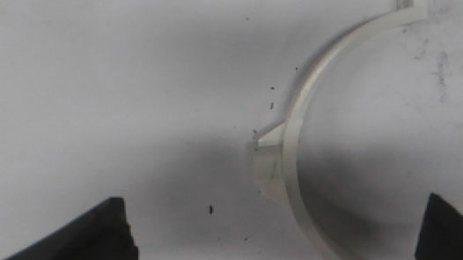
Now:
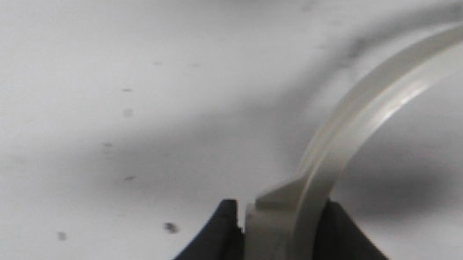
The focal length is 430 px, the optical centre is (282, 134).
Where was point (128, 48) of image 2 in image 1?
[278, 57]
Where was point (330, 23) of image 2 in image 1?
[422, 43]
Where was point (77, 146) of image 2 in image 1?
[230, 131]
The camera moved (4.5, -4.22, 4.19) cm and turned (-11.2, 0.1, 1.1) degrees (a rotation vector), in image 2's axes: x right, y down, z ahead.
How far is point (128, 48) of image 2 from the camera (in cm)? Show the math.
In image 1: (278, 57)
Lens distortion: small
Without the rotation = (278, 57) rotated by (11.2, -0.1, -1.1) degrees = (275, -34)
Shift in x = 275 - 128 = 147 px
Pixels from centre = 275 - 282 = -7 px
Depth = (focal length * move right - pixels from centre * move ahead) / shift = (430 * 4.5 - (-7) * 4.19) / 147 = (1935 - (-29.33)) / 147 = 1964.33 / 147 = 13.4 cm
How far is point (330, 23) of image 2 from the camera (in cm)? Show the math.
In image 1: (422, 43)
Lens distortion: small
Without the rotation = (422, 43) rotated by (11.2, -0.1, -1.1) degrees = (427, -53)
Shift in x = 427 - 330 = 97 px
Pixels from centre = 427 - 282 = 145 px
Depth = (focal length * move right - pixels from centre * move ahead) / shift = (430 * 4.5 - 145 * 4.19) / 97 = (1935 - 607.55) / 97 = 1327.45 / 97 = 13.7 cm
